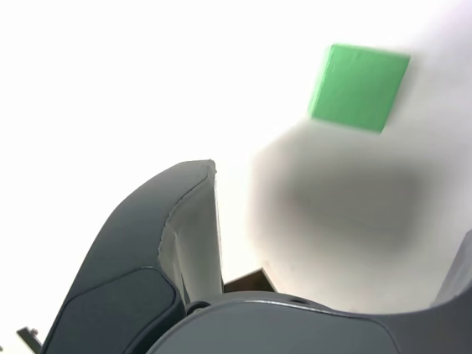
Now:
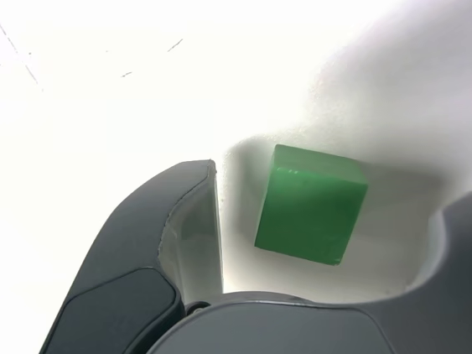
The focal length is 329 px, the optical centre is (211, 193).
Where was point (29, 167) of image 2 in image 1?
[104, 76]
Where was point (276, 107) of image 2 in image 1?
[329, 14]
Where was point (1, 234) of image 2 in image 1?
[68, 143]
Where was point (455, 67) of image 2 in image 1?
out of view
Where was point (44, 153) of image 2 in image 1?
[119, 62]
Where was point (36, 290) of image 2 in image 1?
[94, 199]
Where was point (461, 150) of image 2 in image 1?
out of view
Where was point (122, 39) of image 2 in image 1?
out of view
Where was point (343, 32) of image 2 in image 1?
out of view
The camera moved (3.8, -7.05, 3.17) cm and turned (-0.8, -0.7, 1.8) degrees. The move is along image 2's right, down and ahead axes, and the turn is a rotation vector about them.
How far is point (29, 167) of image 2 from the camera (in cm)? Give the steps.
Same point in image 1: (104, 76)
Lens distortion: small
Corrected for the turn = (104, 76) rotated by (0.8, 0.7, -1.8) degrees = (104, 75)
Disparity in y = 75 − 167 = -92 px
Pixels from centre = 75 − 193 = -118 px
Depth = (focal length × move down − pixels from centre × move ahead) ÷ disparity = (329 × (-7.05) − (-118) × 3.17) ÷ (-92) = (-2319.45 − (-374.06)) ÷ (-92) = -1945.39 ÷ (-92) = 21.1 cm
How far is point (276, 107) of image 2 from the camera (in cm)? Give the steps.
Same point in image 1: (329, 14)
Lens distortion: small
Corrected for the turn = (329, 14) rotated by (0.8, 0.7, -1.8) degrees = (329, 3)
Disparity in y = 3 − 107 = -104 px
Pixels from centre = 3 − 193 = -190 px
Depth = (focal length × move down − pixels from centre × move ahead) ÷ disparity = (329 × (-7.05) − (-190) × 3.17) ÷ (-104) = (-2319.45 − (-602.3)) ÷ (-104) = -1717.15 ÷ (-104) = 16.5 cm
